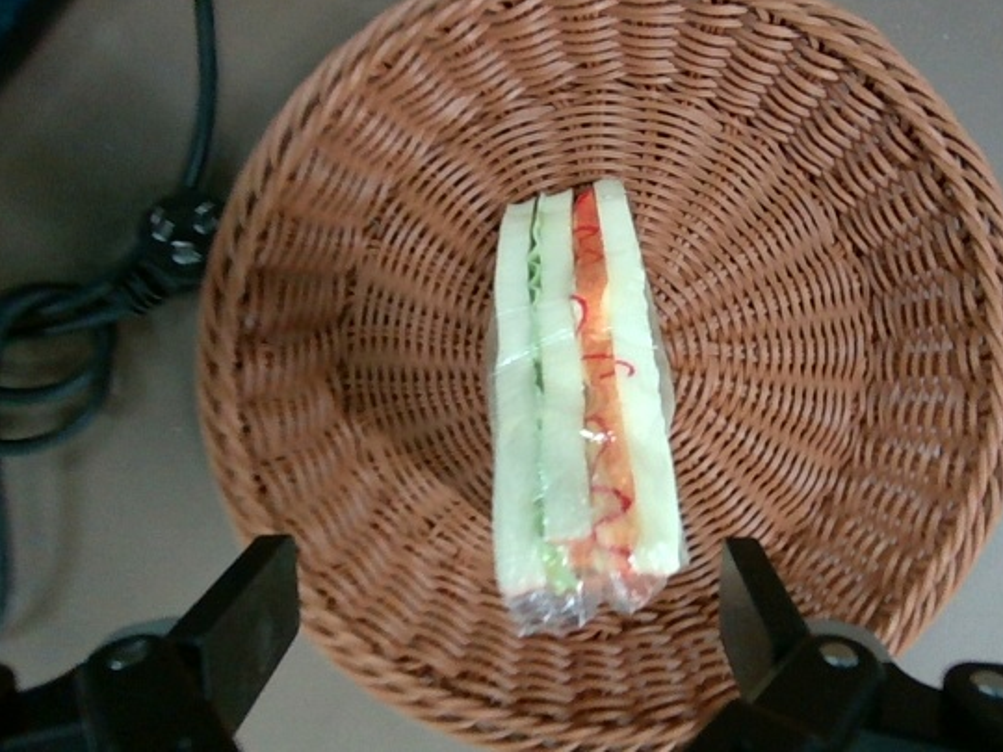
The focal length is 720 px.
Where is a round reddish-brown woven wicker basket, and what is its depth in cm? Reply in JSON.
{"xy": [844, 194], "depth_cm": 28.4}
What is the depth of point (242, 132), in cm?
30.0
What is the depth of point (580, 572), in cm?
18.4
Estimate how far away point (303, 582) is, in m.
0.259
